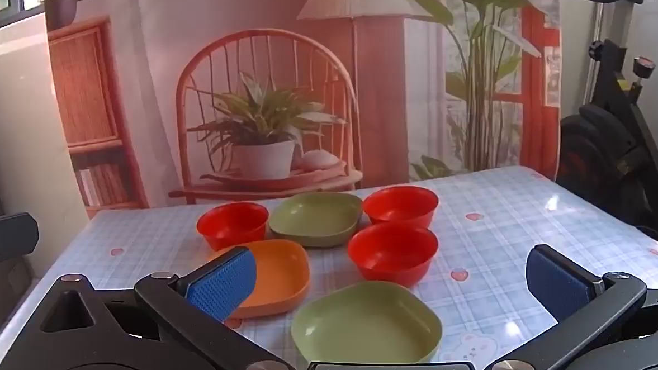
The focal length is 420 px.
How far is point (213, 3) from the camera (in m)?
0.77
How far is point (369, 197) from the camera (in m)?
0.66
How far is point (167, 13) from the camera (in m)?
0.76
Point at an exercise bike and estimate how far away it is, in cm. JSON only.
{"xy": [610, 160], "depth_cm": 93.6}
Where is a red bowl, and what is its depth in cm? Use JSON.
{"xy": [389, 250], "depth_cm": 56.9}
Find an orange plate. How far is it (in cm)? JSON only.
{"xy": [281, 261], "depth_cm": 55.9}
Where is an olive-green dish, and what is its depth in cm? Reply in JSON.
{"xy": [371, 321], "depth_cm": 44.7}
